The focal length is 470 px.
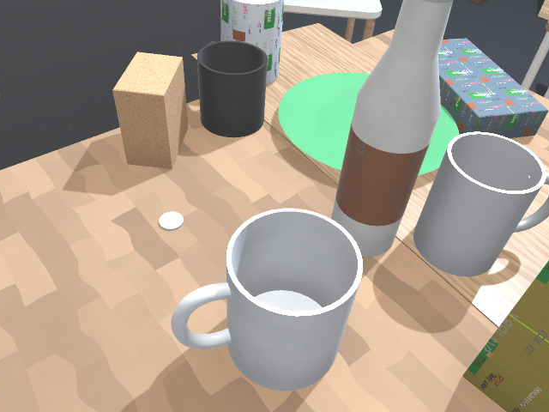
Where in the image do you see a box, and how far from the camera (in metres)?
(485, 93), 0.553 metres

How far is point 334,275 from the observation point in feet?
1.098

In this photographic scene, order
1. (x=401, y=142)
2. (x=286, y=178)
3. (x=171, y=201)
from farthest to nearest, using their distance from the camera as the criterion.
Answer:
(x=286, y=178) > (x=171, y=201) > (x=401, y=142)

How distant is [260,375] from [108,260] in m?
0.164

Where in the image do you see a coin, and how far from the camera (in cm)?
[171,221], 42.6 cm

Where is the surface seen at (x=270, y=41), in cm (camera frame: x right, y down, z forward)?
(-0.4, -19.4, 55.9)

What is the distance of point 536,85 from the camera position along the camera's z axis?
2080 mm

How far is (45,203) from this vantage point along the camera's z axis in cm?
43.4

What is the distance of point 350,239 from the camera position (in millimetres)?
301

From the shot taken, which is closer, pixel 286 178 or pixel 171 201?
pixel 171 201

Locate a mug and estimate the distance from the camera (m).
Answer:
(283, 278), 0.367 m

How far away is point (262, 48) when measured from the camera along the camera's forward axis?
55.9 cm

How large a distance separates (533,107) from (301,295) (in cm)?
37.1

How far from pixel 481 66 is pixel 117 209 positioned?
478 millimetres

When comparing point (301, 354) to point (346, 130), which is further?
point (346, 130)

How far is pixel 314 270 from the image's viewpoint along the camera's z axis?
351 mm

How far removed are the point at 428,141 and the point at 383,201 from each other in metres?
0.057

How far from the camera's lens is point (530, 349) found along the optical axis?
0.281m

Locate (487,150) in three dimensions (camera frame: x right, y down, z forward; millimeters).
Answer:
(180, -47, 395)

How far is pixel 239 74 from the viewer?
46.9cm
